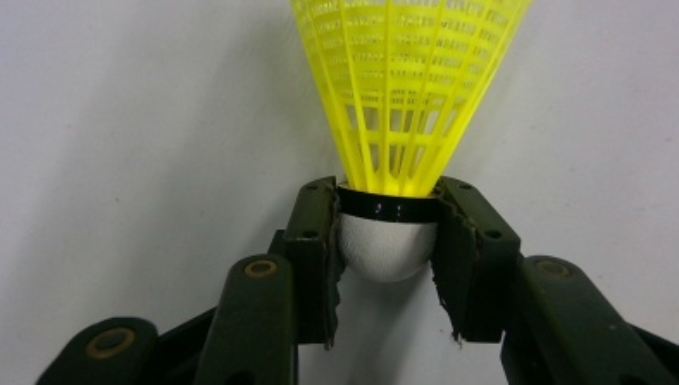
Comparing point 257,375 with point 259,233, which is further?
point 259,233

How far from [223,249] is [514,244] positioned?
0.080m

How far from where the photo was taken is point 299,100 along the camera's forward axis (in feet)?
0.380

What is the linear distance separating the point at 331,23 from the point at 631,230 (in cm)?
11.0

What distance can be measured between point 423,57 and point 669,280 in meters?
0.110

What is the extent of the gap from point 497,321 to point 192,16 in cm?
12.0

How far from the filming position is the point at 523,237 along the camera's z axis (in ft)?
0.367

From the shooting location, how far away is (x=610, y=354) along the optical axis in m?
0.045

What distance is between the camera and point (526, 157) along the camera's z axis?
11.4 centimetres

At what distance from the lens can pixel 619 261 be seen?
11.1cm

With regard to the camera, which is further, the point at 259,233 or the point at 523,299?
the point at 259,233

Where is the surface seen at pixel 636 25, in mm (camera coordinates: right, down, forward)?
(97, -55, 119)

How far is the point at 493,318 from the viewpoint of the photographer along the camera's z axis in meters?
0.068

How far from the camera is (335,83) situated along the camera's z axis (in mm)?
74

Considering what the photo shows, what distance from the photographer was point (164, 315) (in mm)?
108

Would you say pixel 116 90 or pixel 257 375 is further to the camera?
pixel 116 90

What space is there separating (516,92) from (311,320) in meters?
0.095

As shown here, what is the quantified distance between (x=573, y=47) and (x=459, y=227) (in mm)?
89

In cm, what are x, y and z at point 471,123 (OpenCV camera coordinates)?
(4.1, -2.1, 11.5)

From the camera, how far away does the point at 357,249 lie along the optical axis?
78mm

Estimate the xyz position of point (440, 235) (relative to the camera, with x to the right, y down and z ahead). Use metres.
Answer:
(0.022, 0.009, 0.081)
